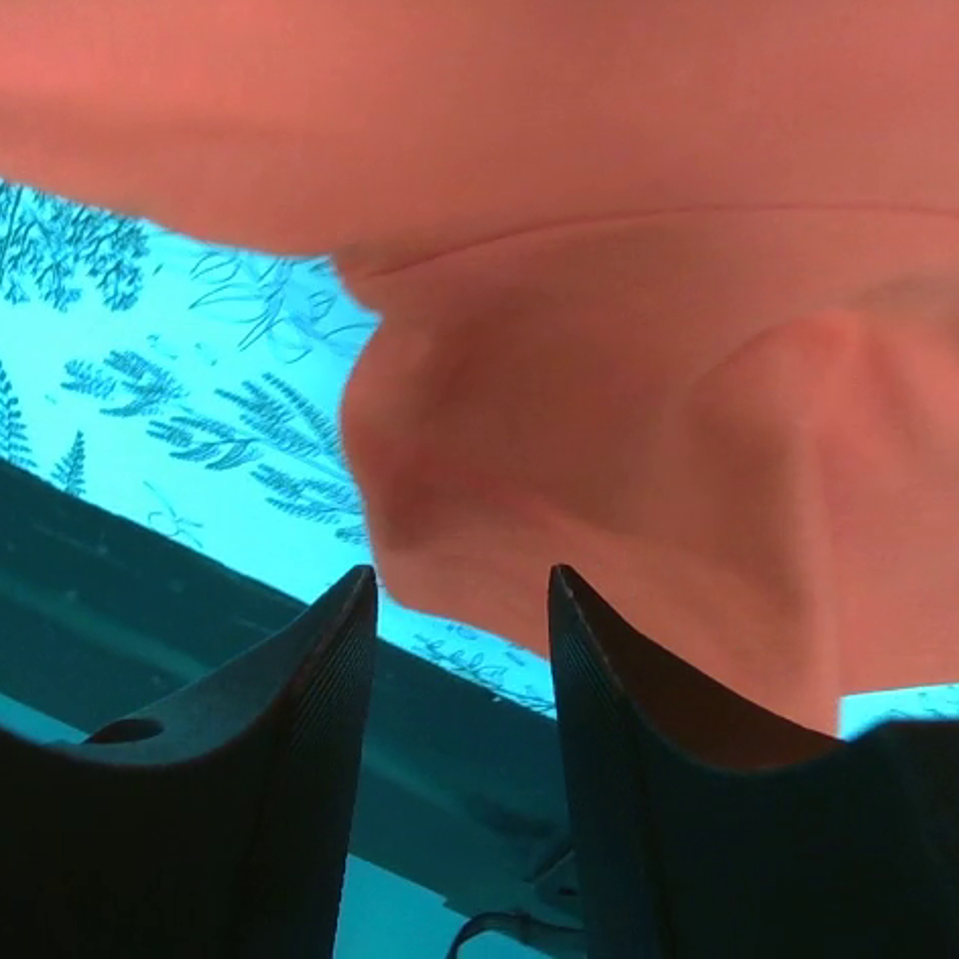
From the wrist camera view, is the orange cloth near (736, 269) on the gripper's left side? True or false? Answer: False
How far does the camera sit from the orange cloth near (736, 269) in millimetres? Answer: 127
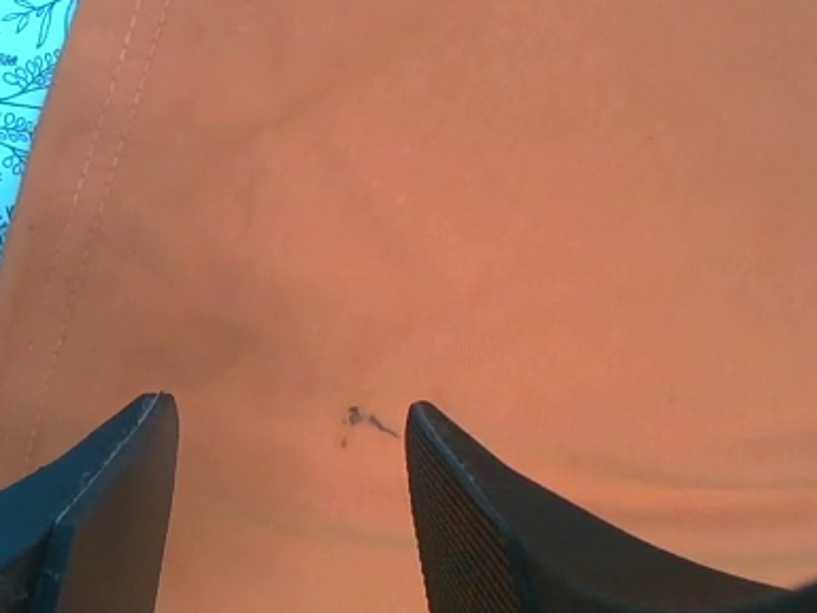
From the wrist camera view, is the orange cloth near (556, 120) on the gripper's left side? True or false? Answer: False
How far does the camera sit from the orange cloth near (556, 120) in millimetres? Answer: 203
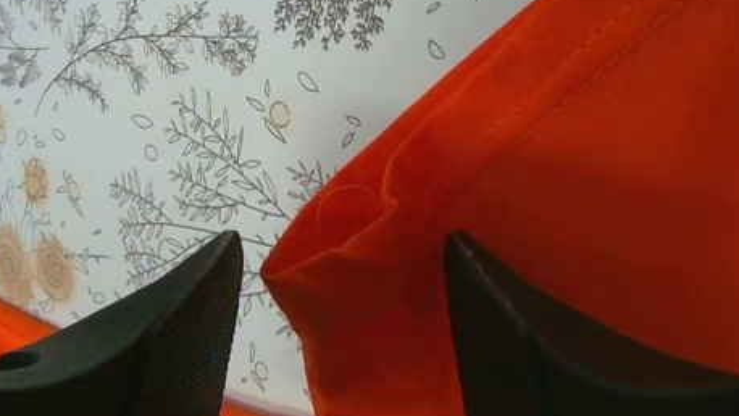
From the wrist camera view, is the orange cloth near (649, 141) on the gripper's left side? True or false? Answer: False
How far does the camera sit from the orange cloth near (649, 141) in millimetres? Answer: 120
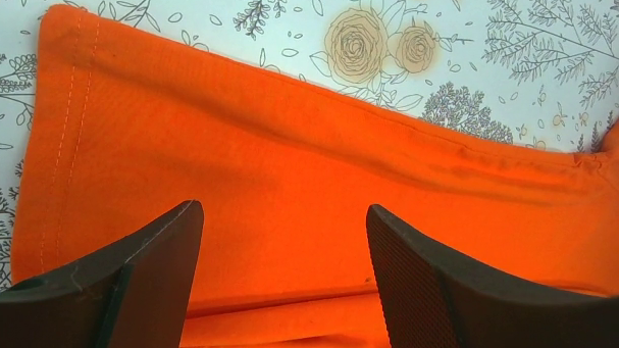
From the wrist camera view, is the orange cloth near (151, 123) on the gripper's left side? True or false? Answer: True
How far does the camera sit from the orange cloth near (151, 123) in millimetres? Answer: 177
